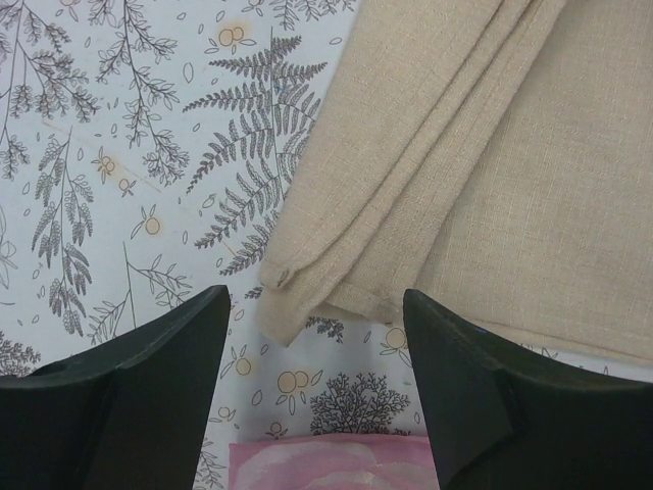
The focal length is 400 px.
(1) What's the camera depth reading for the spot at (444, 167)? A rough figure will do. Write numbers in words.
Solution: Nineteen centimetres
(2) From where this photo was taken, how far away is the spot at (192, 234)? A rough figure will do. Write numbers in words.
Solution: Twenty-one centimetres
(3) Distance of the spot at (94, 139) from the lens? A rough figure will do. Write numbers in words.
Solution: Twenty-two centimetres
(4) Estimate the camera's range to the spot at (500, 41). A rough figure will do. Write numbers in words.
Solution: Eighteen centimetres
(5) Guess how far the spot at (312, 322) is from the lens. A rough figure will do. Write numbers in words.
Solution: Twenty centimetres
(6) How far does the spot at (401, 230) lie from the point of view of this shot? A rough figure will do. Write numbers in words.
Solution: Nineteen centimetres
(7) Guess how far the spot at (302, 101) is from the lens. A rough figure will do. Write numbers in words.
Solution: Twenty centimetres
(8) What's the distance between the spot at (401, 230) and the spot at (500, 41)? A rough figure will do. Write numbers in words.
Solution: Ten centimetres
